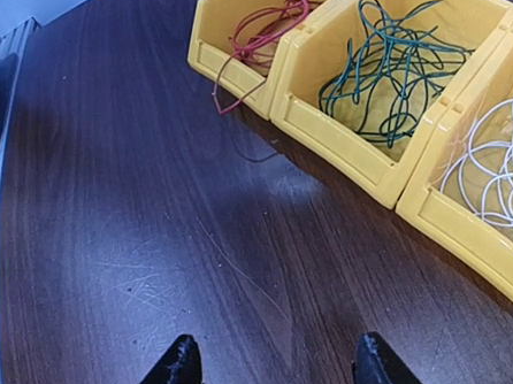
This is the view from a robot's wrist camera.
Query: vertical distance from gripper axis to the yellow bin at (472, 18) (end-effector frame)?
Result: up 7.0 cm
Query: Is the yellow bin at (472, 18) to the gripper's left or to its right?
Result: right
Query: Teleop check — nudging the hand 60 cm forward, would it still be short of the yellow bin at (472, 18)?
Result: no
